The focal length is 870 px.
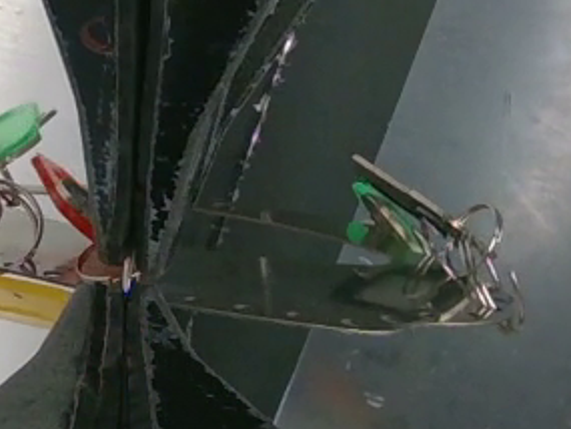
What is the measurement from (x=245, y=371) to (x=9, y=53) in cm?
21.2

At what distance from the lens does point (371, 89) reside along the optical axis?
0.464 meters

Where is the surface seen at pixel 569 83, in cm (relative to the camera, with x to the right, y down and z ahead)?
(14.8, -7.0, 49.3)

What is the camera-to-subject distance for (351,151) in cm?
46.9

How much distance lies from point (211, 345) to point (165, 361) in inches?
14.78

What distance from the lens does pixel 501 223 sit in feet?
1.640

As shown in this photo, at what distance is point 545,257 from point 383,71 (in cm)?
14.3

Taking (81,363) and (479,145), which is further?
(479,145)

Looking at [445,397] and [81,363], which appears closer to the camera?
[81,363]

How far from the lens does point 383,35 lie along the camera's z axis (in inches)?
18.07

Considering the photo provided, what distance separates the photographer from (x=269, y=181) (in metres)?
0.461

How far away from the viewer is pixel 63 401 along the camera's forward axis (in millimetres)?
89

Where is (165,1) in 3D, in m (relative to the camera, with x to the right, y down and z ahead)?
(-0.015, -0.027, 0.107)

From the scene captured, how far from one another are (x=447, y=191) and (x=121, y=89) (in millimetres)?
384

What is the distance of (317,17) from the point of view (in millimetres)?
448

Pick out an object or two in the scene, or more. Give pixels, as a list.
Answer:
- green key (1, 135)
- red key (61, 195)

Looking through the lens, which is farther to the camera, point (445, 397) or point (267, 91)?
point (445, 397)

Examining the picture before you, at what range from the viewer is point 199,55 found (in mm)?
113
